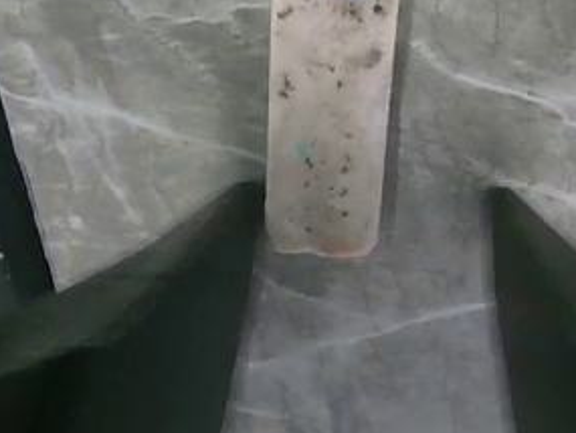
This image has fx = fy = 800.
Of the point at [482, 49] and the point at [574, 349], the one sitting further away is the point at [482, 49].
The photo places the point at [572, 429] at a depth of 2.7 inches.
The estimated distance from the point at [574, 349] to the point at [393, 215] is 3.2 inches.
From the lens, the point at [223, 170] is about 6.0 inches away.
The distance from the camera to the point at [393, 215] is 6.1 inches.
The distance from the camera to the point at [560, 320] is 3.3 inches.
